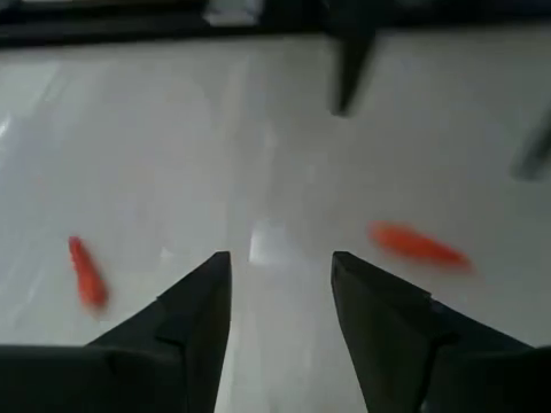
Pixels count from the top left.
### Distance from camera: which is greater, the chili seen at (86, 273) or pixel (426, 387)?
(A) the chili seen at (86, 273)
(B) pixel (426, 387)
A

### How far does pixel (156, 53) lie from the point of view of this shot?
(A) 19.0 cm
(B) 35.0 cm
B

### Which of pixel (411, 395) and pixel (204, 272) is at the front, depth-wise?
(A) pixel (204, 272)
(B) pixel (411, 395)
B

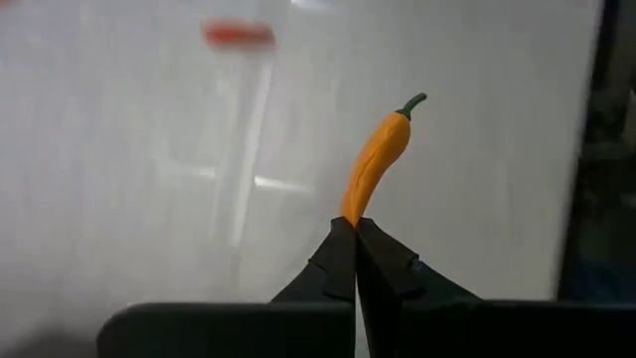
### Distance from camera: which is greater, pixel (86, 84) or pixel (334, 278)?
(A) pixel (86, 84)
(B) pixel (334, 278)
A

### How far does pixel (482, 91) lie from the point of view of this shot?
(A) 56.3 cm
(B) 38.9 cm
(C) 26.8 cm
C

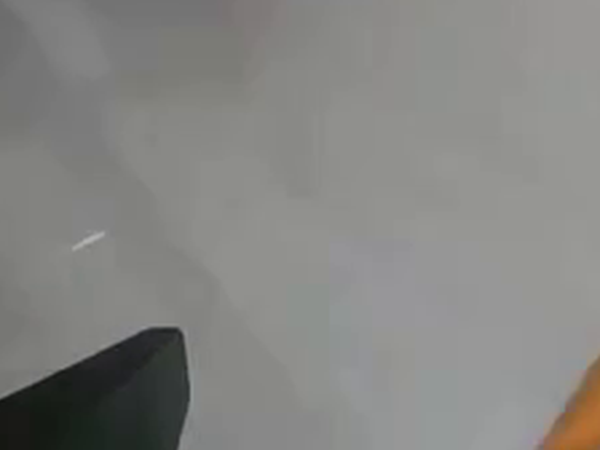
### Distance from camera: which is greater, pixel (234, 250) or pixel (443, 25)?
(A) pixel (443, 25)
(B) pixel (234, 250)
A

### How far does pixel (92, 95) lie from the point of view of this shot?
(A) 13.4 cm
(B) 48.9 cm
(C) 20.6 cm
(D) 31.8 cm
D

